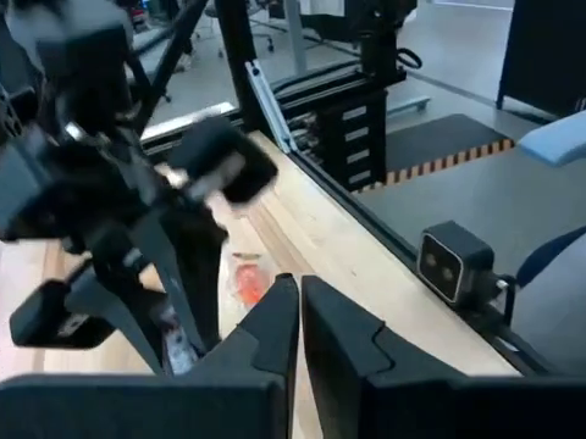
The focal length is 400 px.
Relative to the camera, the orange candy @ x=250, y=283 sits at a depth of 354 millimeters.
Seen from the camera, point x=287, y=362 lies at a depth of 62 millimeters.
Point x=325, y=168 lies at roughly 727 millimeters from the camera.
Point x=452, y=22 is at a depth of 3922 millimeters.
